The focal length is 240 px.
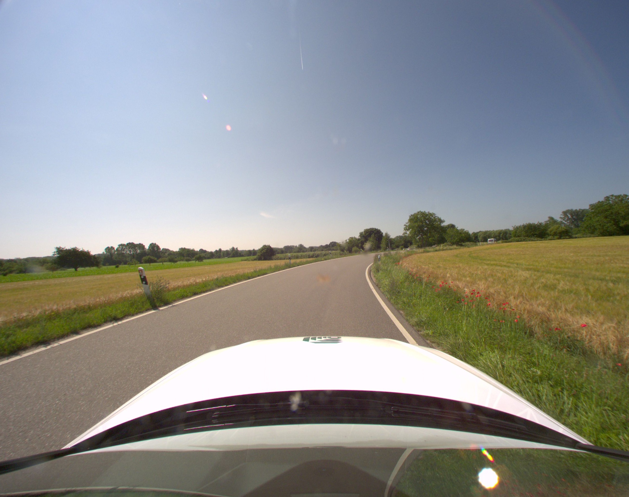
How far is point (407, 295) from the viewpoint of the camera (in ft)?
19.8

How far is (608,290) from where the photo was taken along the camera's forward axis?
6557 mm

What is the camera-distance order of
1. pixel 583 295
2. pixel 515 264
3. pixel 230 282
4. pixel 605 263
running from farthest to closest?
pixel 515 264
pixel 605 263
pixel 230 282
pixel 583 295

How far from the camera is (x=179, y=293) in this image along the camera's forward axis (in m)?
7.43

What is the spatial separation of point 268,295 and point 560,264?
1783 centimetres

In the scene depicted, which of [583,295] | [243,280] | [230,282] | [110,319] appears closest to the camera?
[110,319]

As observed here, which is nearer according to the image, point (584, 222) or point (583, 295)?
point (583, 295)

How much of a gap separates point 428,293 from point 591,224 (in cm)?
10867

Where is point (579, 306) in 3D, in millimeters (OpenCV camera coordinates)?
(5561, 1249, 5020)

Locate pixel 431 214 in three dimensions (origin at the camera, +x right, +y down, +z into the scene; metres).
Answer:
(34.81, -10.03, 72.96)

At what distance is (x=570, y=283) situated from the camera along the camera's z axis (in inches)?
304

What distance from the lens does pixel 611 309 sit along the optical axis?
4628 mm

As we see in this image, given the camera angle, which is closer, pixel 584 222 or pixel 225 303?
pixel 225 303

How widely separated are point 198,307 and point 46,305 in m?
8.08

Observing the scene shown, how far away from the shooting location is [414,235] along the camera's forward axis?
74608 mm

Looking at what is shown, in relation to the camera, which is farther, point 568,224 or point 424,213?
point 568,224

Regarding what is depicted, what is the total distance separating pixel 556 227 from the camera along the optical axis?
7657 centimetres

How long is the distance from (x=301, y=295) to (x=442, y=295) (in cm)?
423

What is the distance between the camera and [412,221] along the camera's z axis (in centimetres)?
7406

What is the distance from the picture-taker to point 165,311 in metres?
5.82

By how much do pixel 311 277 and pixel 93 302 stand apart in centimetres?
903

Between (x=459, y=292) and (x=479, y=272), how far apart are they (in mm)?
6119

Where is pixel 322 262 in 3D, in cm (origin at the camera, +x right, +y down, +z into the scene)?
(41, 157, 2427)
